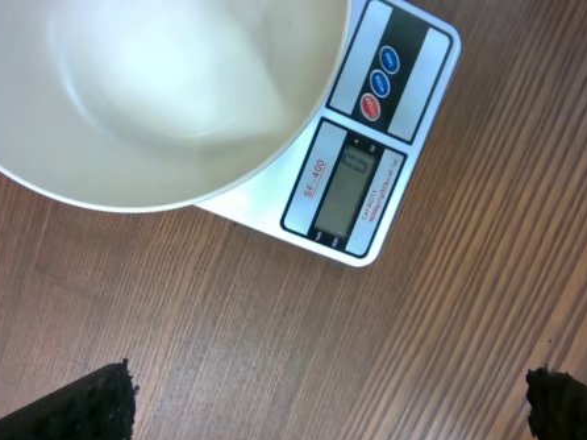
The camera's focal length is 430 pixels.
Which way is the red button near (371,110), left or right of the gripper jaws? I'm going with right.
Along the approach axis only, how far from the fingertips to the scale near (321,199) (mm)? Around 164mm to go.
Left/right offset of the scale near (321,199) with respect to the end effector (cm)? It comes to 1.2cm left.
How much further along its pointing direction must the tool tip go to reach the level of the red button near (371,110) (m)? Close to 0.184m.
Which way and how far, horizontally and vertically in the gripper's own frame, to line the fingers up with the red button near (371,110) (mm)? The gripper should go 17mm right and 30mm up.
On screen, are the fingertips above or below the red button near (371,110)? In the image, the fingertips are below the red button near (371,110).
